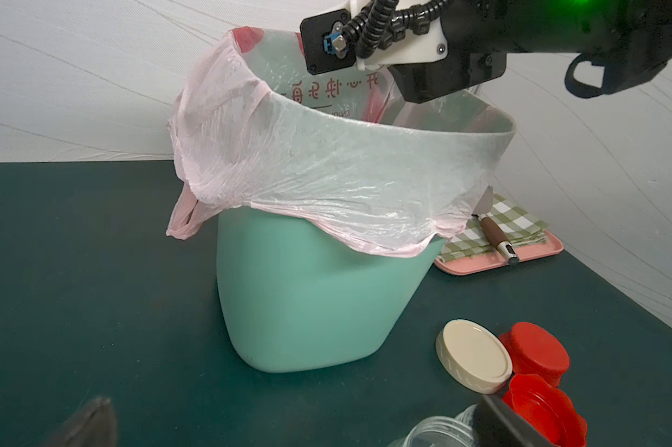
Which half of the photo could you skip when looking for the beige lid, left or right?
left
The beige lid would vanish from the frame earliest under a pan in which direction, right or left?
left
